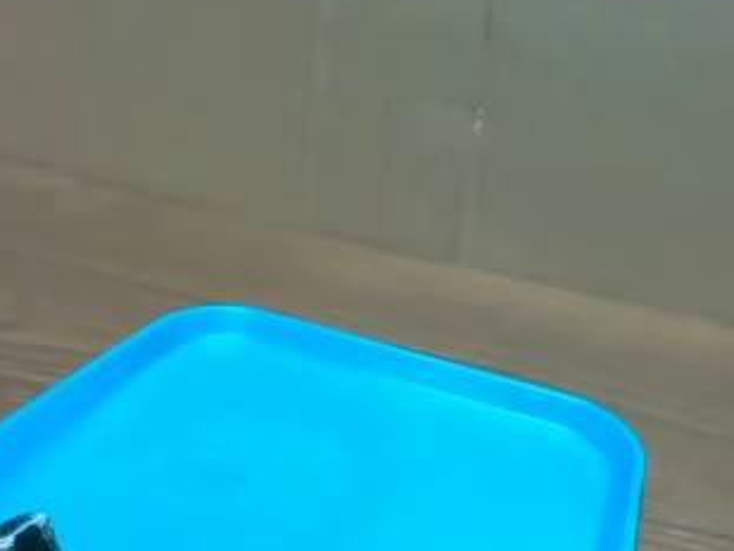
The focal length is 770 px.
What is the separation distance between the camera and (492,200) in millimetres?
620

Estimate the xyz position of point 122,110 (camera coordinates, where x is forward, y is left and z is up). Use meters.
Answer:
(0.733, 0.224, 0.153)

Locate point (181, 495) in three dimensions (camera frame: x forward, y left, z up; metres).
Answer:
(0.370, 0.086, -0.103)

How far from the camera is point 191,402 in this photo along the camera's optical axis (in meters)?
0.44

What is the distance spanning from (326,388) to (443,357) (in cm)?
8.9

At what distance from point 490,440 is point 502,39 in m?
0.31

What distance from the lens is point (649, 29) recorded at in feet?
1.74

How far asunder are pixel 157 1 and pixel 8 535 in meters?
0.66

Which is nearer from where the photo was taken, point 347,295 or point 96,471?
point 96,471

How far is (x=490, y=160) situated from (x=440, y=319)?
143 mm

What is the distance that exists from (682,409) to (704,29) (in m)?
0.26

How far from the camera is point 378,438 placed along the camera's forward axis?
41.8 cm

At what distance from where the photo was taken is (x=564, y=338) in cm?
54.0

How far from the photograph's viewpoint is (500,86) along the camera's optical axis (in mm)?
586

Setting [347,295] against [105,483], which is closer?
[105,483]

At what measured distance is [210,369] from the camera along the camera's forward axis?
1.541 feet

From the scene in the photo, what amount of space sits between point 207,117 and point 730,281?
460 millimetres

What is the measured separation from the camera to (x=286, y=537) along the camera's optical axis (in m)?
0.35

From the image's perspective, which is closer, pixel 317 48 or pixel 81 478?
pixel 81 478

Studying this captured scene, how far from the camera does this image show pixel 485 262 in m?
0.64

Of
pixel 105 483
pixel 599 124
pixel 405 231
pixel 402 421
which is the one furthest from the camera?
pixel 405 231

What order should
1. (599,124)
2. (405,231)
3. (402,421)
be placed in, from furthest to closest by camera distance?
(405,231) → (599,124) → (402,421)

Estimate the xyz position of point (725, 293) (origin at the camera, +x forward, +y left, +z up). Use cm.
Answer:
(57.0, -27.6, -1.4)
